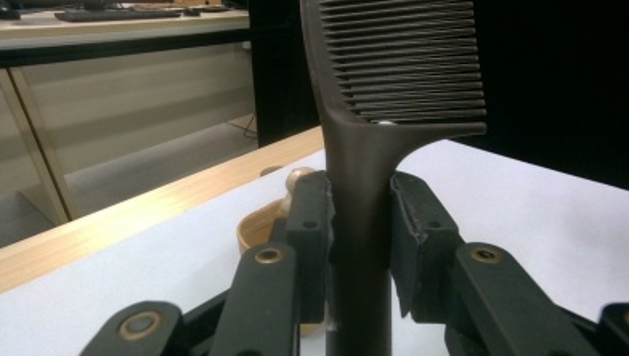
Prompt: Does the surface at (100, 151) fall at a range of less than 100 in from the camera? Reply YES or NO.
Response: YES

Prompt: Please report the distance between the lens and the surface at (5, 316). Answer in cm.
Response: 25.9 cm

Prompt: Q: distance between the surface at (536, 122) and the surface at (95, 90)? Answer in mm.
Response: 1379 mm

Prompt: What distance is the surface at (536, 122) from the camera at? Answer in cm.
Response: 76.0 cm

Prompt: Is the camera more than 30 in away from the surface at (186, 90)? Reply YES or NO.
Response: YES

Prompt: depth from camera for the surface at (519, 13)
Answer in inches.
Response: 27.7 in

